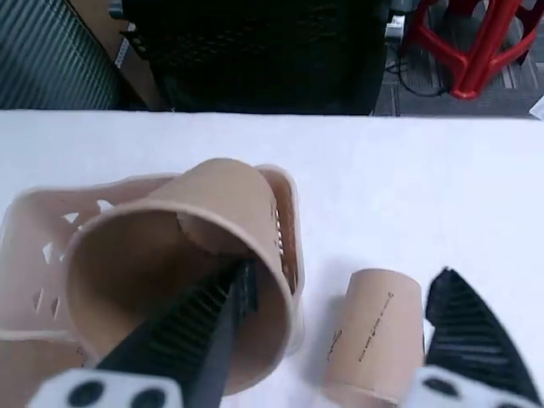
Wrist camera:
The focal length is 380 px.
Length of the straight line joining the point at (89,27) and the point at (385,115) (millimetres)?
Answer: Roughly 882 mm in a straight line.
What's the camera's distance to the point at (325,96) (millimetres)?
Answer: Maybe 740 mm.
For this photo, is the point at (89,27) or the point at (385,115) closer to the camera?
Answer: It looks like the point at (89,27) is nearer.
Can you tell how far the point at (357,284) is from the camera (millimetres)?
Answer: Roughly 280 mm.
